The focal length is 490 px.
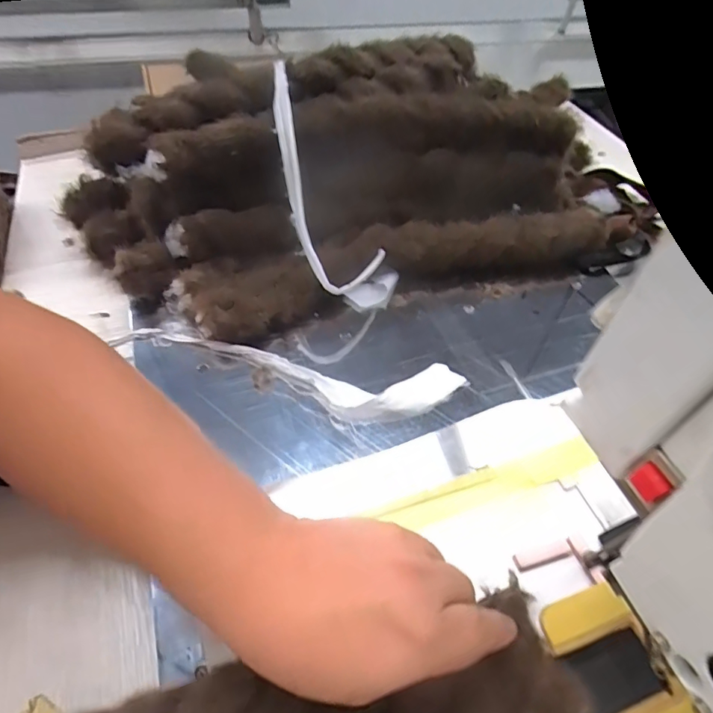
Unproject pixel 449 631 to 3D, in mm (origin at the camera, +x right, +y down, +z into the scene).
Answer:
(42, 123, 217)

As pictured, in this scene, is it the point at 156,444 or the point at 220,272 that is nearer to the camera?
the point at 156,444

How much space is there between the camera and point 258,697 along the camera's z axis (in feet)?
0.790

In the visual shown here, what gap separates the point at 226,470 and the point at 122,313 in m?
0.246

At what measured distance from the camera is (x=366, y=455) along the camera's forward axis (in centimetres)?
34.9

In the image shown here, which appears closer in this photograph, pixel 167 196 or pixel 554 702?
pixel 554 702

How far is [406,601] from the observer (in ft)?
0.707

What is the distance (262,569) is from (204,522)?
3.9 centimetres

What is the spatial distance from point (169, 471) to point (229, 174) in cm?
26.2

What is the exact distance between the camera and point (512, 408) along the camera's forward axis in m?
0.383

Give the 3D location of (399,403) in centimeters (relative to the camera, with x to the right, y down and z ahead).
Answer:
(3.2, 3.5, 36.5)

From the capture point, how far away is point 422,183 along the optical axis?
43.6 cm

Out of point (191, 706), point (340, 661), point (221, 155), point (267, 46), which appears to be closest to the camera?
point (340, 661)

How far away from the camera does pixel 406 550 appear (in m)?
0.238

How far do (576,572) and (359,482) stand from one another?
0.150 meters

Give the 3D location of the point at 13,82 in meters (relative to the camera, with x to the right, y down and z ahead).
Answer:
(-0.610, -0.487, 0.865)

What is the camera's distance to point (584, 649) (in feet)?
0.895

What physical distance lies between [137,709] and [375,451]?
7.70 inches

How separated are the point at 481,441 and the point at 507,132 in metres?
0.291

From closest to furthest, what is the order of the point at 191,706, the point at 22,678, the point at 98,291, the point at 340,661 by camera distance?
the point at 340,661 → the point at 191,706 → the point at 22,678 → the point at 98,291

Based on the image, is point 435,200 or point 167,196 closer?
point 167,196

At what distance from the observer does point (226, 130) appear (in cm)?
38.5

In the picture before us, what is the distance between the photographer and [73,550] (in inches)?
11.81
